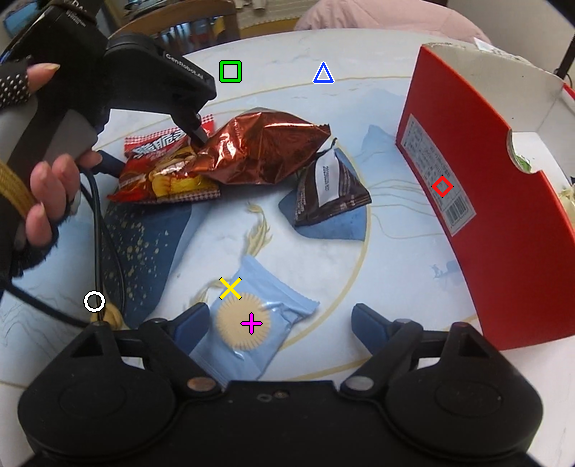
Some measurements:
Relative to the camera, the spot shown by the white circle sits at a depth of 19 cm.
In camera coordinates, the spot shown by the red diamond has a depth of 18 cm.
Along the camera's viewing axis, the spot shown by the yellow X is 17 cm out.
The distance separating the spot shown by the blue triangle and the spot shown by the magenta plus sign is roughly 31 cm.
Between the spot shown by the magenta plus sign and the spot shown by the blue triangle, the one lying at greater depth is the spot shown by the blue triangle.
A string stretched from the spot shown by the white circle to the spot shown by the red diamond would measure 31 cm.
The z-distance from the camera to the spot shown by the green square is 31 cm.
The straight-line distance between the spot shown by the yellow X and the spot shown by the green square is 30 cm.
